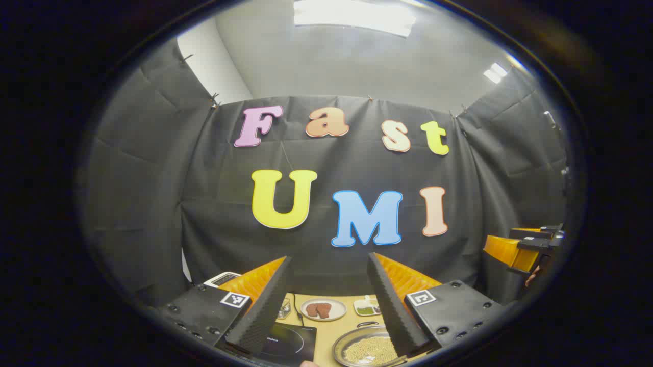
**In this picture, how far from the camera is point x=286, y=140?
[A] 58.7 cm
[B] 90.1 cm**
B

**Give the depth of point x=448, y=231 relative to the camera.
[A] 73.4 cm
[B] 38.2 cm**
A

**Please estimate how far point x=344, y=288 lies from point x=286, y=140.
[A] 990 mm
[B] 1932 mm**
A

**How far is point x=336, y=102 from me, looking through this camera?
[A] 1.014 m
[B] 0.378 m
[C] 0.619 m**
A

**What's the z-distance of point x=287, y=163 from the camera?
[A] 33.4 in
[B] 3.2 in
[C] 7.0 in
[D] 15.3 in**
A

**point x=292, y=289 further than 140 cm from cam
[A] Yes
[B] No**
B

